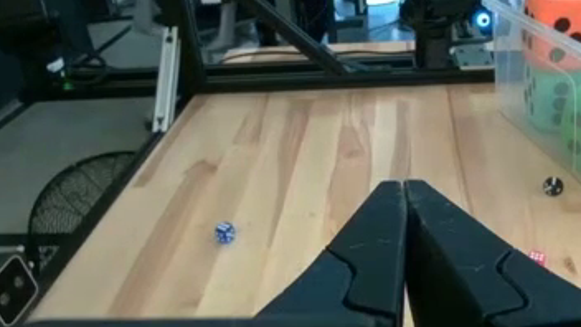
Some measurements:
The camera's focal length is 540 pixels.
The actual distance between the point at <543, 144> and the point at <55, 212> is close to 112.4 centimetres.
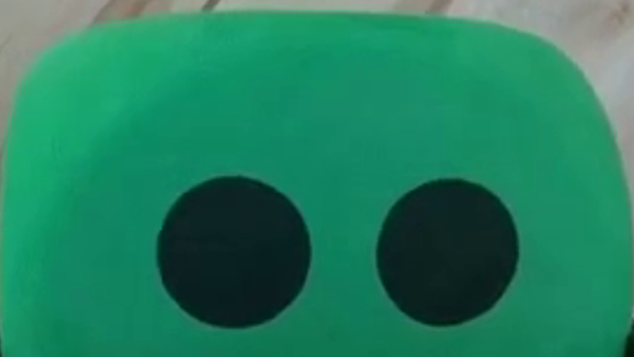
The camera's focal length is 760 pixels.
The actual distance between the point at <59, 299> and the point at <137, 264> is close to 0.9 centimetres.
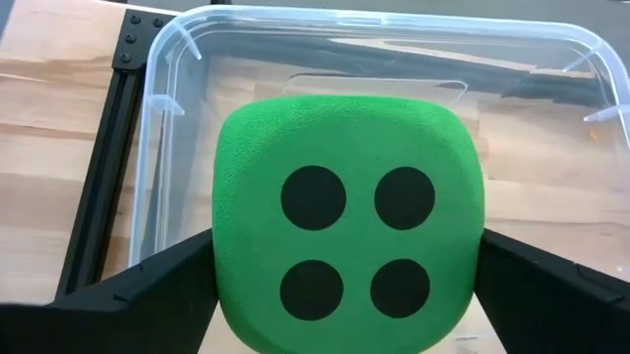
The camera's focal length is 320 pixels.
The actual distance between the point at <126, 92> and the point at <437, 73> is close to 29.7 centimetres.
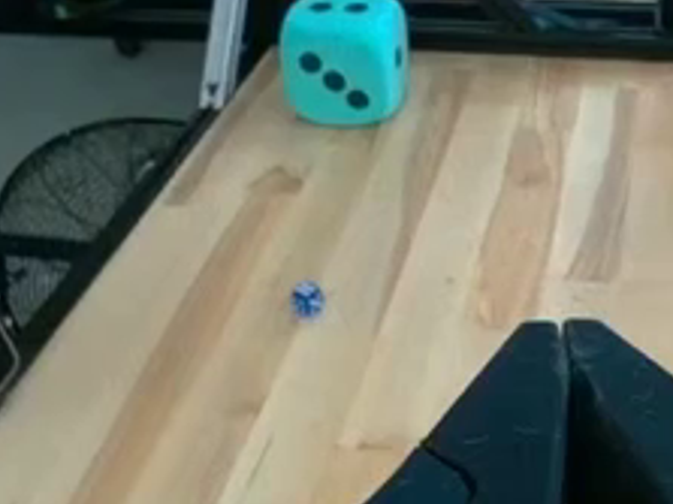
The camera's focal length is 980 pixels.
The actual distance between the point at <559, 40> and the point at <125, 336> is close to 42.1 centimetres.
